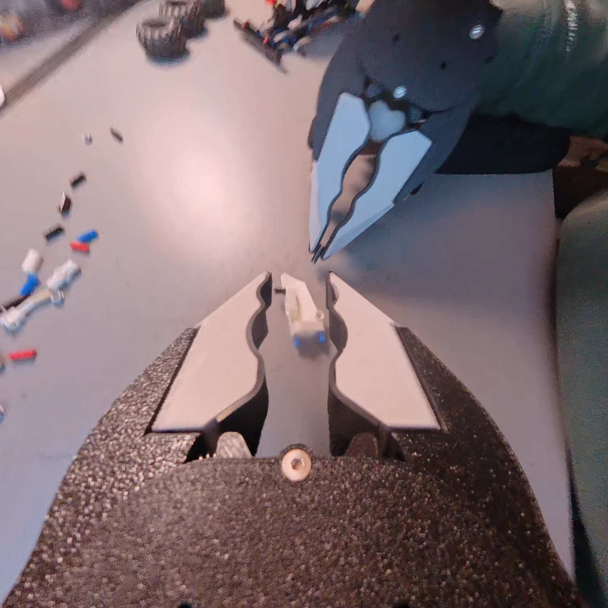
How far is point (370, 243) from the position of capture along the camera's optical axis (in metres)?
0.23

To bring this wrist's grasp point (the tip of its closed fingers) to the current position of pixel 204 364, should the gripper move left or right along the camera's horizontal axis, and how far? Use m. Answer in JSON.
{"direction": "left", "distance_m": 0.031}

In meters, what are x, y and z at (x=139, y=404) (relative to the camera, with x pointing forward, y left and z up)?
(0.068, 0.044, -0.027)

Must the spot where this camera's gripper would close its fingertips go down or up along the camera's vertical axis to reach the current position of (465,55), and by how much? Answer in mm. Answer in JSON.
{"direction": "up", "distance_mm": 122}

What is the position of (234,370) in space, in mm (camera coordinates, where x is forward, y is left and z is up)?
(78, 21, -20)

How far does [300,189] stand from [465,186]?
164 mm

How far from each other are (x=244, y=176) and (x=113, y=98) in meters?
0.20

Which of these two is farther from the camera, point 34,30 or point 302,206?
point 34,30

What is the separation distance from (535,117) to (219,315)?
0.34 m

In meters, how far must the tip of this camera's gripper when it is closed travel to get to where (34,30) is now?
0.53

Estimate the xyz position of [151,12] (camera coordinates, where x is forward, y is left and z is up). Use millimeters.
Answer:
(371, 222, 424)

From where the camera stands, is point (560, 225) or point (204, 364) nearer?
point (204, 364)

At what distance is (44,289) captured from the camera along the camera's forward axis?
202 millimetres

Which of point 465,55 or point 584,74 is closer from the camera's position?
point 465,55

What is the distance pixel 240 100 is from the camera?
0.980 ft

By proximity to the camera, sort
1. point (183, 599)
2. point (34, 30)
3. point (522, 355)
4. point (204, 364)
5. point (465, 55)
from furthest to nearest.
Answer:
point (34, 30)
point (522, 355)
point (465, 55)
point (204, 364)
point (183, 599)

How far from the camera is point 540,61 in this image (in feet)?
0.65

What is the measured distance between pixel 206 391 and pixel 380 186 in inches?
6.50

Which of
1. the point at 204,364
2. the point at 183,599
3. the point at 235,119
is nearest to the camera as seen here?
the point at 183,599

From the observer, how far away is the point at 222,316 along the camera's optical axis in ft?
0.33

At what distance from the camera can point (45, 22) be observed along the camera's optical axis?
1.104ft

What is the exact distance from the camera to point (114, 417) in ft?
0.21

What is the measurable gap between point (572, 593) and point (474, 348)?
6.89 inches

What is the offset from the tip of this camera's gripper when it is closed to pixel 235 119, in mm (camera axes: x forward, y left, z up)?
(133, 77, 192)

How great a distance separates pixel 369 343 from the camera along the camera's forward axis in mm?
89

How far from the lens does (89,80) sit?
0.31 metres

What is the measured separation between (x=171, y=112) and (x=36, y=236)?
0.19m
